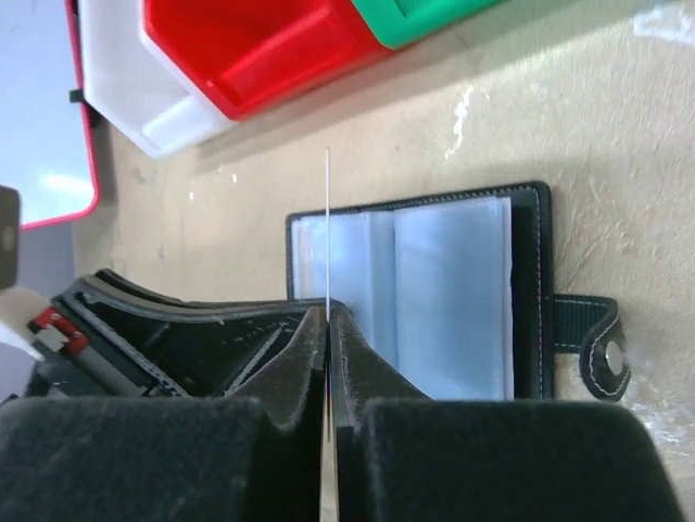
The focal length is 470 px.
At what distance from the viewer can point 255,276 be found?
32.2 cm

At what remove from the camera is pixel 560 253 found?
0.173 meters

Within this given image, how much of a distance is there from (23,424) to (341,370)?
0.065 m

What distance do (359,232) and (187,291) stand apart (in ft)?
0.745

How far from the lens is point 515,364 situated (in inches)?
6.97

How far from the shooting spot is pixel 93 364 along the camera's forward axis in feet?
0.584

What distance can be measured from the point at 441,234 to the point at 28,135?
0.527 m

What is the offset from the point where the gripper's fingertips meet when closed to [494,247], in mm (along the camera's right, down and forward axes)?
(60, -23, 25)

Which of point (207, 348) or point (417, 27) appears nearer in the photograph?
point (417, 27)

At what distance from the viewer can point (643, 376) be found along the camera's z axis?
156 mm

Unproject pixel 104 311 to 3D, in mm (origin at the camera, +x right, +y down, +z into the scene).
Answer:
(-97, 20, 184)

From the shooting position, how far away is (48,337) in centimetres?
17.1

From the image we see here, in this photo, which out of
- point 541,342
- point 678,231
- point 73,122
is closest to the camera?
point 678,231

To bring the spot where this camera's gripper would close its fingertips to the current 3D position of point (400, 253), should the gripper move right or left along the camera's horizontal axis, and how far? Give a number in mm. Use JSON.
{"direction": "right", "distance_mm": 30}

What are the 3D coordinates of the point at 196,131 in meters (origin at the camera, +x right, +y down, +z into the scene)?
(-0.099, -0.084, 0.305)

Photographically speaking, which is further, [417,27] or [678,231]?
[417,27]

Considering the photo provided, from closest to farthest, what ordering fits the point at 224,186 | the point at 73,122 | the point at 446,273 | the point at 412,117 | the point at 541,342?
the point at 541,342, the point at 446,273, the point at 412,117, the point at 224,186, the point at 73,122

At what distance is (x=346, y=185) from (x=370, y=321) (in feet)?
0.242

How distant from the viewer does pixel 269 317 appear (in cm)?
20.9

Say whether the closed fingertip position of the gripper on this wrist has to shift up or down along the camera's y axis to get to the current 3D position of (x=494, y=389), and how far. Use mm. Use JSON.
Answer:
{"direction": "down", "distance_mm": 31}

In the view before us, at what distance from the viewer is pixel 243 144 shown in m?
0.325

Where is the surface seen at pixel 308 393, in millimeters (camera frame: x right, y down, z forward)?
(-7, 23, 80)

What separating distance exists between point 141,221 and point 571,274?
42.1 centimetres

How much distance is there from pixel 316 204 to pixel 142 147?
0.166 m

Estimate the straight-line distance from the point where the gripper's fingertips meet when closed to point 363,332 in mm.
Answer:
91

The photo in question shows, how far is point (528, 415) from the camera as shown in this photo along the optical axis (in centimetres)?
3.3

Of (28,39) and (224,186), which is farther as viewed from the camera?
(28,39)
